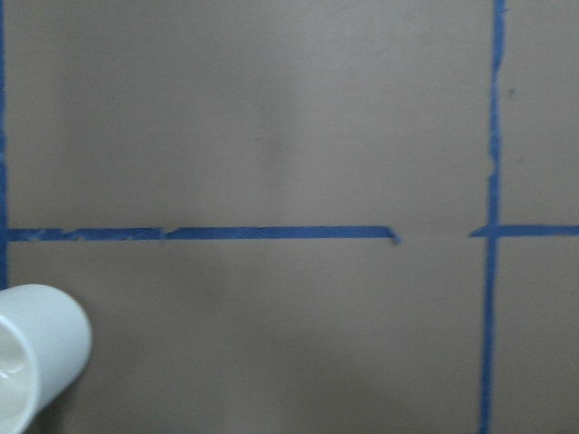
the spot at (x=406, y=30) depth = 33.7 centimeters
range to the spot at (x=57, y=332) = 28.8 centimeters
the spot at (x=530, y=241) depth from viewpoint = 34.6 centimeters
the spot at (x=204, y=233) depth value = 33.4 centimeters
